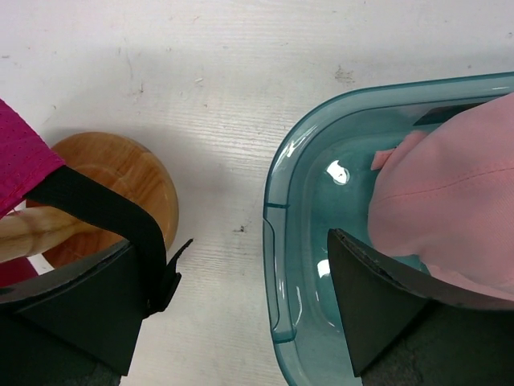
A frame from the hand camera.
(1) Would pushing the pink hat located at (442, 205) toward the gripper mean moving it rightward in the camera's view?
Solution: no
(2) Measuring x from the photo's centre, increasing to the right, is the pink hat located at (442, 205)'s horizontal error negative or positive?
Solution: positive
